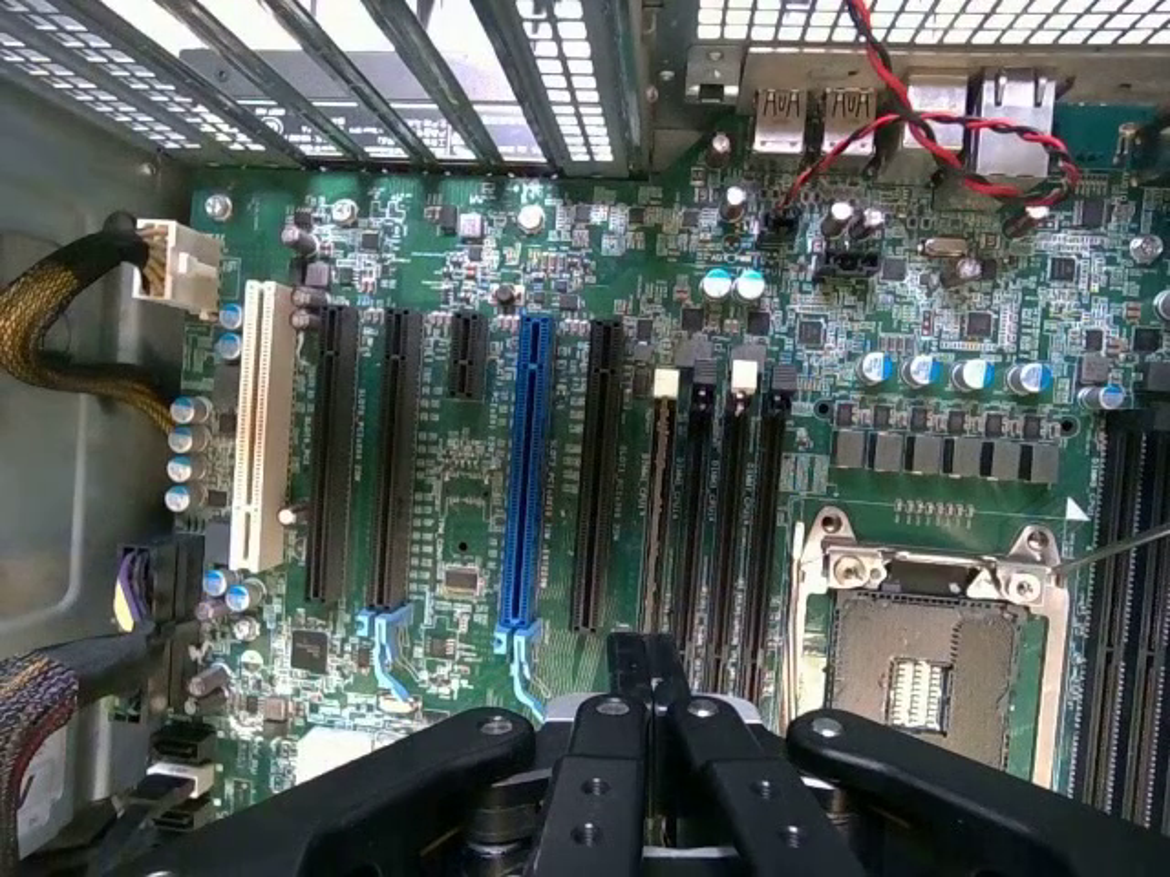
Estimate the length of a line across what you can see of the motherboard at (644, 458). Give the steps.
Physical size ≈ 27.1 cm
Opposite edges: (171, 471), (1105, 447)
Apparent size = sqrt((1105 - 171)^2 + (471 - 447)^2) = 934 px
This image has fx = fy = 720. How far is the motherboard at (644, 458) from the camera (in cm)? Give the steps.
Distance = focal length * physical size / apparent size = 720 * 27.1 / 934 = 20.9 cm
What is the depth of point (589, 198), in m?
0.212
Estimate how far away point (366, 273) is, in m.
0.220
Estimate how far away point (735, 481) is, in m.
0.204
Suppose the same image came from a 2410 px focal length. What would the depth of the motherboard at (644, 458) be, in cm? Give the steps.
Distance = focal length * physical size / apparent size = 2410 * 27.1 / 934 = 69.9 cm
